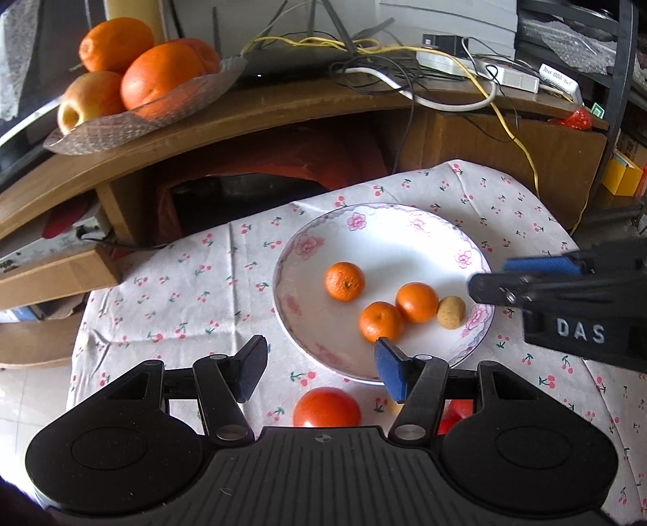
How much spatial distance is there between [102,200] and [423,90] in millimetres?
392

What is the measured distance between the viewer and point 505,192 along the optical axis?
33.8 centimetres

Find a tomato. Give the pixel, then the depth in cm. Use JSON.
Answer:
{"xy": [326, 407], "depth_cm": 17.0}

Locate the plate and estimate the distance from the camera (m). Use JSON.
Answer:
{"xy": [387, 218], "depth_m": 0.297}

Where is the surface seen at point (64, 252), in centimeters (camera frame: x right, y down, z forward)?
(-30.7, -2.5, 26.1)

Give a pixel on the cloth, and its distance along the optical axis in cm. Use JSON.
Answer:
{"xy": [182, 291], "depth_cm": 28.5}

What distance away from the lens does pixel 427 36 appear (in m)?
0.442

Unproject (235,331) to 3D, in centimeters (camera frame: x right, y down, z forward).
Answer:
(-7.5, 5.0, 25.0)

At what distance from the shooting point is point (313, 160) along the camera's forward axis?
0.372 m

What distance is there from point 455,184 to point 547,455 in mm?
353

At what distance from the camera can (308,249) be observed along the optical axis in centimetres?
27.9

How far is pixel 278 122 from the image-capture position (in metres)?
0.267

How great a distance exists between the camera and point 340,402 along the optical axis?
0.568ft

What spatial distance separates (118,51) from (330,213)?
29.8 cm

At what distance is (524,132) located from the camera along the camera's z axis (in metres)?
0.337

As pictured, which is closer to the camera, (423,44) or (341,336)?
(341,336)

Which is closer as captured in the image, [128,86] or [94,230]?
[128,86]

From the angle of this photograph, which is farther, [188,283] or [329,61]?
[329,61]

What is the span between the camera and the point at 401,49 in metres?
0.326

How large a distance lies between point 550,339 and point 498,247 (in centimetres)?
23.8
